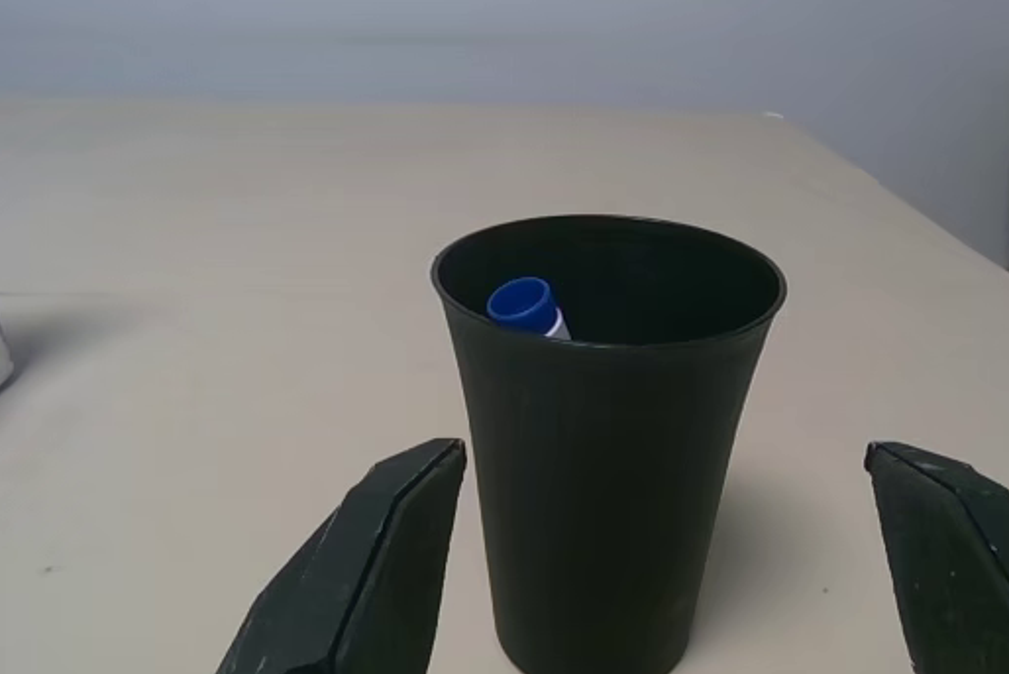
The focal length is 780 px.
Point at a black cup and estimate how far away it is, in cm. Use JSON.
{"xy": [605, 429], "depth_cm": 16.3}
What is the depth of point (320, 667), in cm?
7.8
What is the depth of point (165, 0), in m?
1.208
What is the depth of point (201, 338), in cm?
40.1
